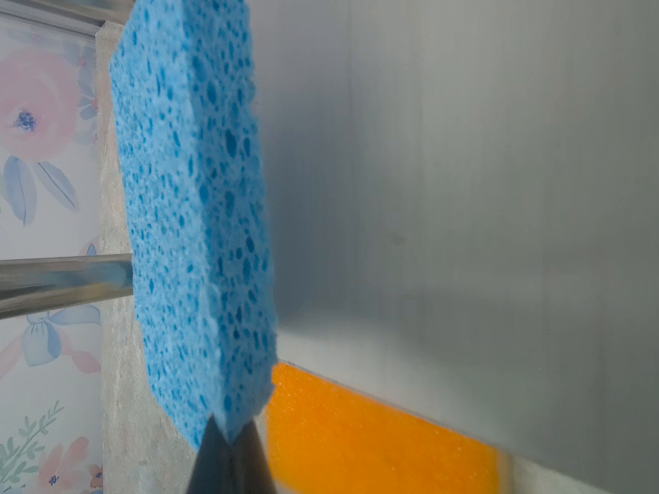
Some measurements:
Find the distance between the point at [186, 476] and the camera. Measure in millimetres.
~325 millimetres.

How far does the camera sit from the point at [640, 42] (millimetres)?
~79 millimetres.

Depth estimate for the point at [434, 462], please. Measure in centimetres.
~15.7 centimetres.

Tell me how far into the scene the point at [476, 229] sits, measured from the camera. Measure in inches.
~3.8 inches.

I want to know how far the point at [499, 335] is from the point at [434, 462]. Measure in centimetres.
~8.3 centimetres.

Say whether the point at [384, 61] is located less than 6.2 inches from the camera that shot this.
Yes.

